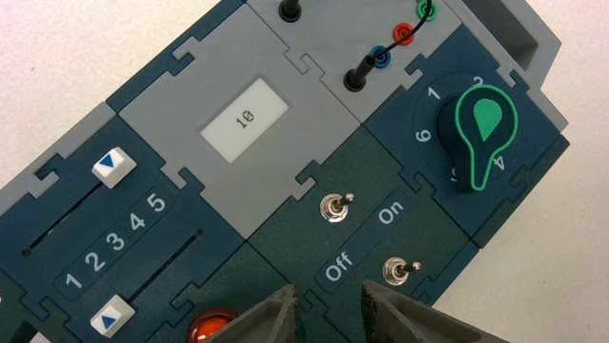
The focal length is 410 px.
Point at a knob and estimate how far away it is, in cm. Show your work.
Position in the image: (478, 117)
Edges: (453, 164), (499, 89)
Span in pixels = sqrt((499 - 453)^2 + (164 - 89)^2) = 88 px
Real span: about 5.2 cm
Depth = focal length * real span / span in pixels = 410 * 5.2 / 88 = 24.2 cm
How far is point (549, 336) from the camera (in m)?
0.366
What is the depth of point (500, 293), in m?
0.359
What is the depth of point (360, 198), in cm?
24.8
